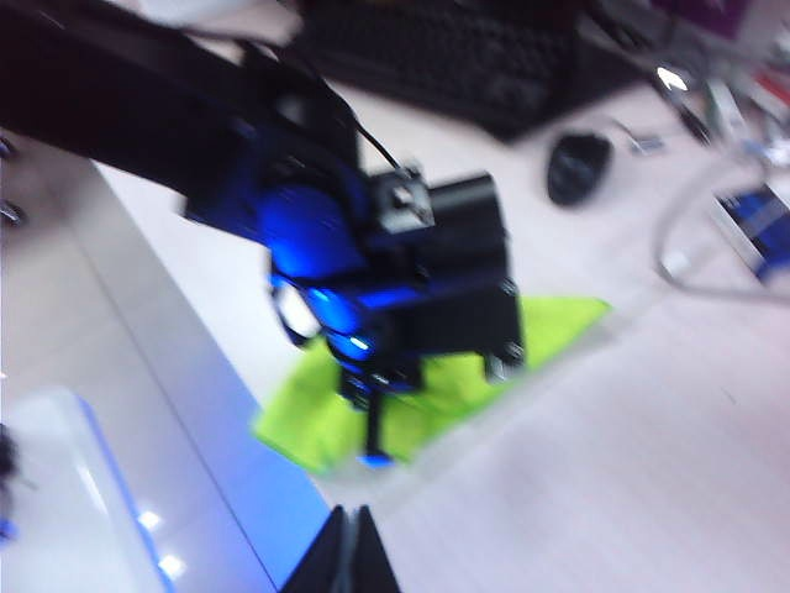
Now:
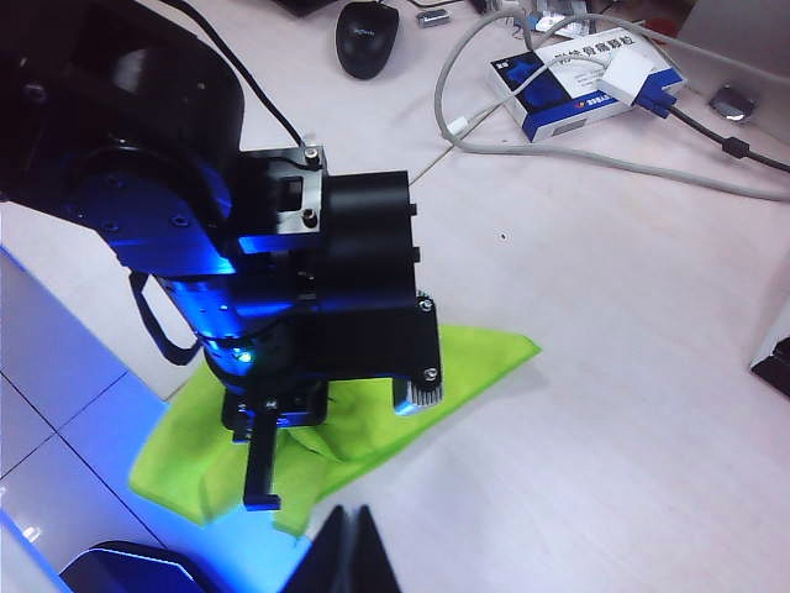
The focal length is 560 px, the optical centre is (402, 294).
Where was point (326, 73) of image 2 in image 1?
[529, 200]
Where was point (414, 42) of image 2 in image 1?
[627, 173]
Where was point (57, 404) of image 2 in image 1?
[228, 468]
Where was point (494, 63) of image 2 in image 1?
[721, 199]
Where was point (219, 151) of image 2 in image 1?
moved
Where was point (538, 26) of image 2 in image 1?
[774, 159]
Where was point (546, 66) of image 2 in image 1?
[785, 205]
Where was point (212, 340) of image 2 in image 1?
moved
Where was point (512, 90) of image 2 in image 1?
[743, 230]
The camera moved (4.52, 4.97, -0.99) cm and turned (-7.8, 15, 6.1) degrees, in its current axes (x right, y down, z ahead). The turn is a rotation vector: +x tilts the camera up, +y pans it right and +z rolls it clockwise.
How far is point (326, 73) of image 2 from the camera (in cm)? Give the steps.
In image 1: (529, 200)
Lens distortion: small
Corrected for the turn = (529, 200) rotated by (7.8, -15, -6.1) degrees = (367, 117)
Disparity in y = 117 − 73 = 44 px
Pixels from centre = 117 − 294 = -177 px
Depth = (focal length × move down − pixels from centre × move ahead) ÷ disparity = (560 × 4.97 − (-177) × (-0.99)) ÷ 44 = (2783.2 − 175.23) ÷ 44 = 2607.97 ÷ 44 = 59.3 cm
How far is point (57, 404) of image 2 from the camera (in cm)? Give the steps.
In image 1: (228, 468)
Lens distortion: small
Corrected for the turn = (228, 468) rotated by (7.8, -15, -6.1) degrees = (77, 430)
Disparity in y = 430 − 404 = 26 px
Pixels from centre = 430 − 294 = 136 px
Depth = (focal length × move down − pixels from centre × move ahead) ÷ disparity = (560 × 4.97 − 136 × (-0.99)) ÷ 26 = (2783.2 − (-134.64)) ÷ 26 = 2917.84 ÷ 26 = 112.2 cm
